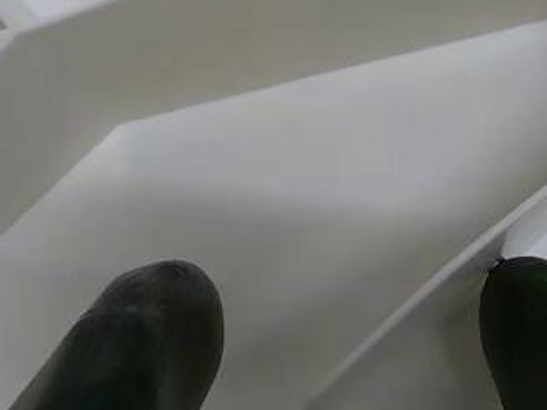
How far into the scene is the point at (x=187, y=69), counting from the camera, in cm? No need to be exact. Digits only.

13

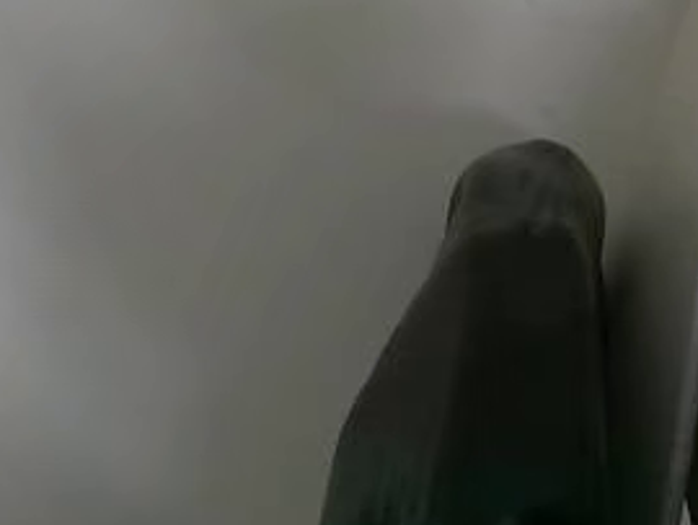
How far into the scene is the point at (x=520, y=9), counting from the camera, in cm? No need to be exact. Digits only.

11

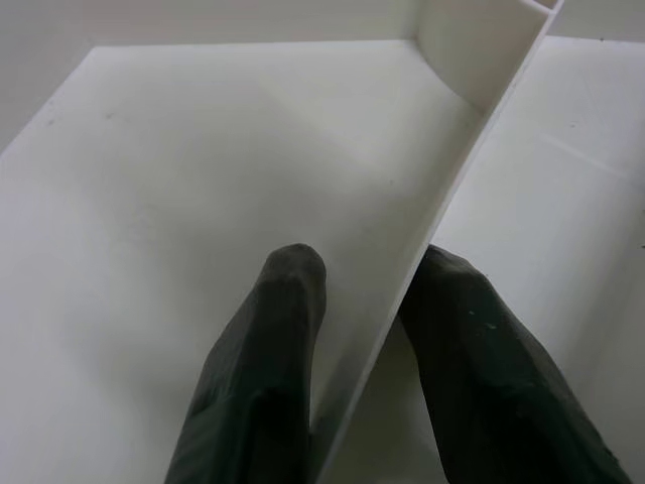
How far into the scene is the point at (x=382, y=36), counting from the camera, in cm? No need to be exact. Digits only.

15

